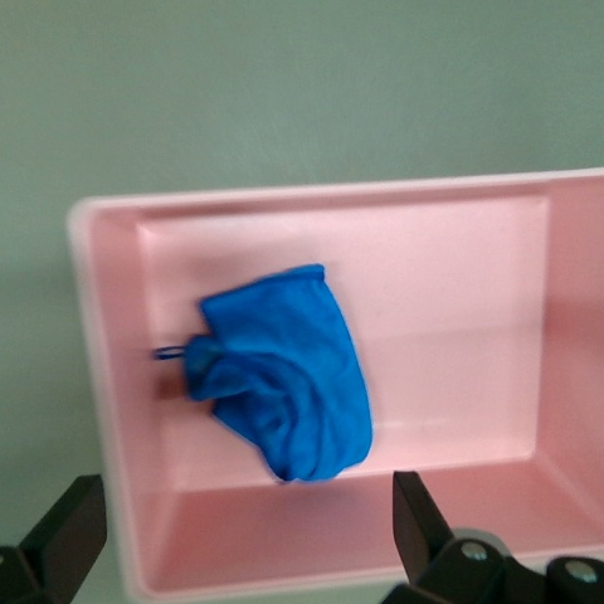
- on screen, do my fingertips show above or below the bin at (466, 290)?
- below
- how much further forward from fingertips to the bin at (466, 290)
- approximately 211 millimeters
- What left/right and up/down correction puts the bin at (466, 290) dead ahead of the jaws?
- right by 154 millimeters, up by 46 millimeters
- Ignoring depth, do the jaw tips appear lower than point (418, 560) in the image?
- no
